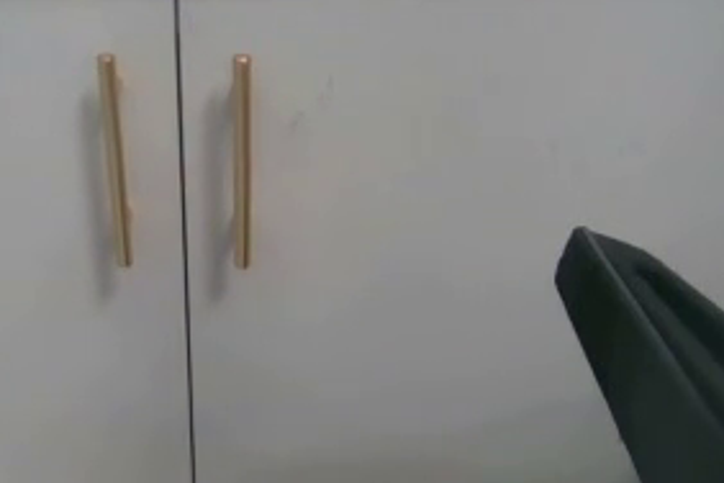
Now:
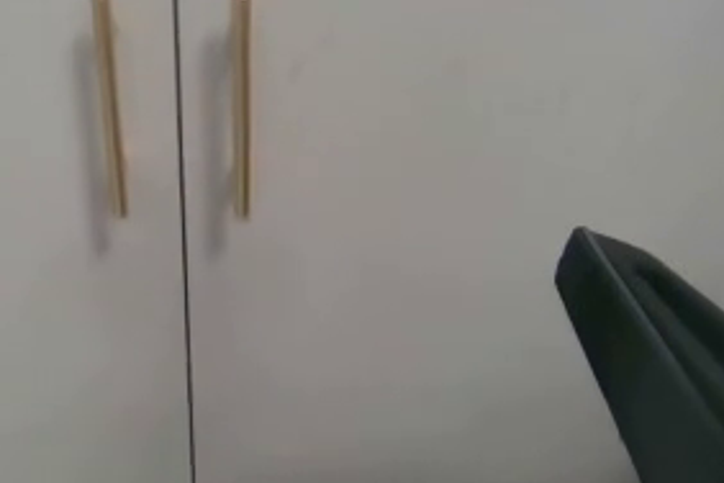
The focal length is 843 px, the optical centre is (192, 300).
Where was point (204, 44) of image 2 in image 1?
[206, 103]
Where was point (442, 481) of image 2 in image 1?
out of view
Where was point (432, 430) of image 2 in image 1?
[427, 462]
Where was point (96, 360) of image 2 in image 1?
[100, 396]
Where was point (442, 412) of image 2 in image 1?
[437, 445]
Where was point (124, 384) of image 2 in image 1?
[128, 418]
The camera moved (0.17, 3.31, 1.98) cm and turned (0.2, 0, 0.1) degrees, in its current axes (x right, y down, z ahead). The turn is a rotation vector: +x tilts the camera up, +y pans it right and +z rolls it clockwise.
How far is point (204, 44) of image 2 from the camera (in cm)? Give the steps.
In image 1: (206, 103)
Lens distortion: small
With the camera's turn undone = (206, 103) rotated by (-0.2, 0, -0.1) degrees = (206, 106)
Shift in y = 106 - 44 = 62 px
Pixels from centre = 106 - 300 = -194 px
Depth = (focal length × move down - pixels from centre × move ahead) / shift = (843 × 3.31 - (-194) × 1.98) / 62 = (2790.33 - (-384.12)) / 62 = 3174.45 / 62 = 51.2 cm
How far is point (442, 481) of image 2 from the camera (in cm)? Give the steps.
In image 1: out of view, so can't triangulate
Estimated depth ≈ 72.5 cm
